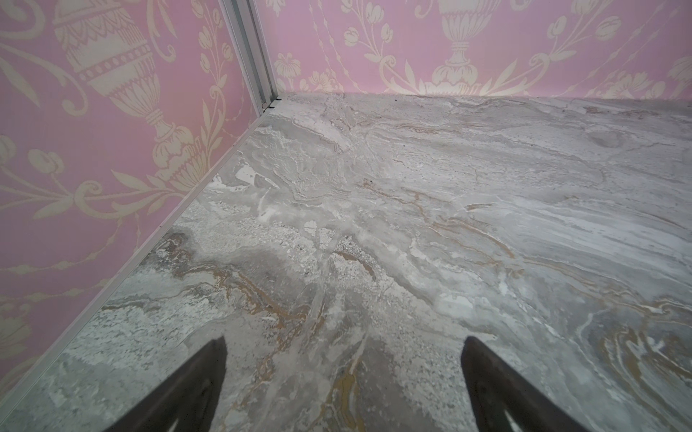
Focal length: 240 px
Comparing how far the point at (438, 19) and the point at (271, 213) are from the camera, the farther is the point at (438, 19).
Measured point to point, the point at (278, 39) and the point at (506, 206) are 16 inches apart.
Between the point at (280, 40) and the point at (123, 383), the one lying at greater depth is the point at (280, 40).
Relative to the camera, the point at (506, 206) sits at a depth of 8 inches.
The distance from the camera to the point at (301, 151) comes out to 12 inches.
